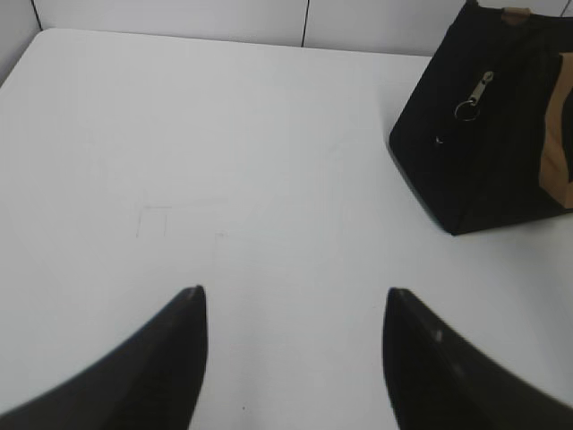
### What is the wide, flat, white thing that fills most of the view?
A table top

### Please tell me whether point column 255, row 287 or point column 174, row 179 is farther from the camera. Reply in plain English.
In terms of distance to the camera, between point column 255, row 287 and point column 174, row 179 the larger belongs to point column 174, row 179.

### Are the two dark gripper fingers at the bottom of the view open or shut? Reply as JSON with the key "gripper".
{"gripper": "open"}

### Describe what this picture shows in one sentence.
Two dark gripper fingers are held over a mostly bare white surface, with a black item that has tan parts and a metal ring partly visible at the upper right.

